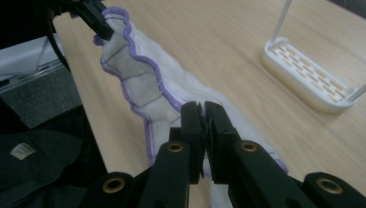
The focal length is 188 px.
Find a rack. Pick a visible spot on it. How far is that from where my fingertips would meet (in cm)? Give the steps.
Where the fingertips would meet: pixel (197, 115), depth ≈ 11.2 cm
Rack: pixel (308, 78), depth ≈ 31.2 cm
Forward = object depth − fingertip depth = 31.2 − 11.2 = 20.0 cm
Right of the fingertips ≈ 20.2 cm
Down from the fingertips ≈ -4.9 cm
Distance = √(forward² + right² + down²) = √(20.0² + 20.2² + (-4.9)²) = 28.8 cm
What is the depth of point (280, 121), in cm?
28.6
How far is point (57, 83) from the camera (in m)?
1.20
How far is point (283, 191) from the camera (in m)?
0.05
